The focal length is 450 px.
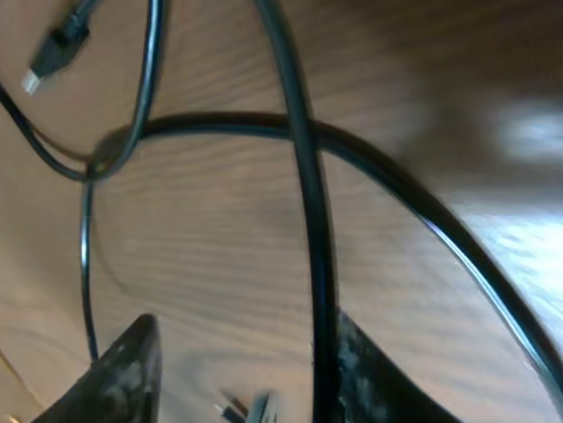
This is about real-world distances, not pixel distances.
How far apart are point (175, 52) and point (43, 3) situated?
0.065m

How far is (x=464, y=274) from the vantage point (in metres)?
0.116

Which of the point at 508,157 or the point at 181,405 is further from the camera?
the point at 181,405

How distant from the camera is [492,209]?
0.338ft

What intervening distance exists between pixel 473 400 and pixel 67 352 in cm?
37.8

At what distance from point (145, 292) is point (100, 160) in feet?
0.261

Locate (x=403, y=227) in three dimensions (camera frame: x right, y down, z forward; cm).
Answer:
(3.0, 0.4, 11.8)

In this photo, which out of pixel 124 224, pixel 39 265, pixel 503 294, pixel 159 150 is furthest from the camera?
pixel 39 265

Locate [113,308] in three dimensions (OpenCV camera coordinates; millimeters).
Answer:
(-105, 60, 272)

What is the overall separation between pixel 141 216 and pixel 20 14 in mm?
94

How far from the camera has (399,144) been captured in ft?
0.349

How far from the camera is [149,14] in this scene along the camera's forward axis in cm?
12.2

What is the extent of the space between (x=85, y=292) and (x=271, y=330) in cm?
15.2

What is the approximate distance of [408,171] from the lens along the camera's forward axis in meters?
0.109

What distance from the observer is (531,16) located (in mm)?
80

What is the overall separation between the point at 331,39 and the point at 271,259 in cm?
7.9

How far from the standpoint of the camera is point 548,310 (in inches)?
4.30

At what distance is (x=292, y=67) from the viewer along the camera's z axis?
0.360ft

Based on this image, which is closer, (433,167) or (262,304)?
(433,167)

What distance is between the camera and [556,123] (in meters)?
0.087

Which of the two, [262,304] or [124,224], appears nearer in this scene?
[262,304]

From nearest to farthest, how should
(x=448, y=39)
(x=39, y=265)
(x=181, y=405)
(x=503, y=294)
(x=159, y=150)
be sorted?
(x=448, y=39), (x=503, y=294), (x=159, y=150), (x=181, y=405), (x=39, y=265)

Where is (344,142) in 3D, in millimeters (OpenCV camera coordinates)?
(15, -17, 114)
